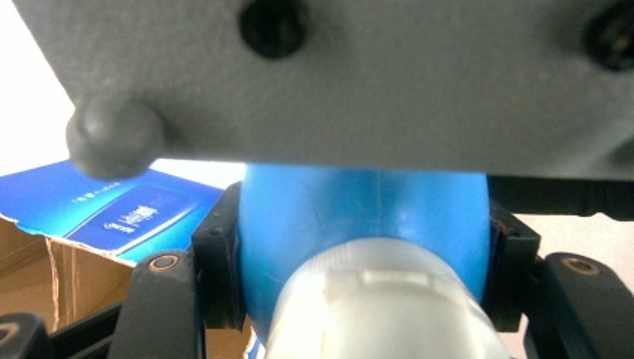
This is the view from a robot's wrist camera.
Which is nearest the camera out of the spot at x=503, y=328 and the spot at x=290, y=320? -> spot at x=290, y=320
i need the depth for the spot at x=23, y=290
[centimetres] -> 28.7
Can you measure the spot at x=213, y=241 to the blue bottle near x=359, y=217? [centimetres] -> 4.1
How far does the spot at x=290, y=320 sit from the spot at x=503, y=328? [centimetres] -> 7.1
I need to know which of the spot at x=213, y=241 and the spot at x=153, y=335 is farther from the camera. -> spot at x=213, y=241
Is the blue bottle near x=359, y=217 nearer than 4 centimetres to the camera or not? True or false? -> false
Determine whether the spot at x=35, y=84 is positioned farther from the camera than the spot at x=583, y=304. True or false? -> true
